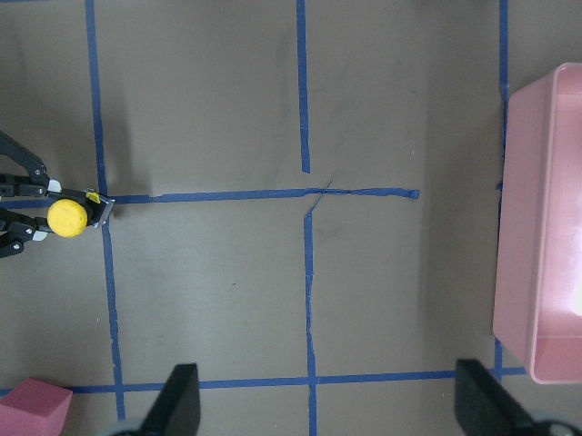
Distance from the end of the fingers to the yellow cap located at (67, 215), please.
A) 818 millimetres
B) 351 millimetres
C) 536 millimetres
B
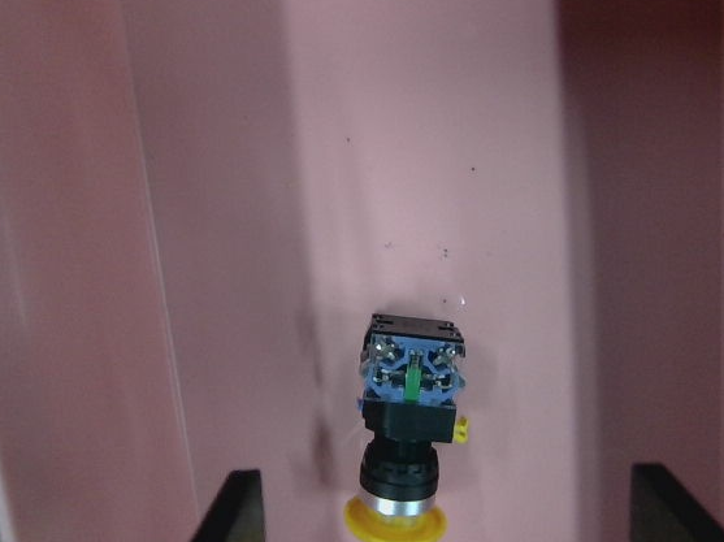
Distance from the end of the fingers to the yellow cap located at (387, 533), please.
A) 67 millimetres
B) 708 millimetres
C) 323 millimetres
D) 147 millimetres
A
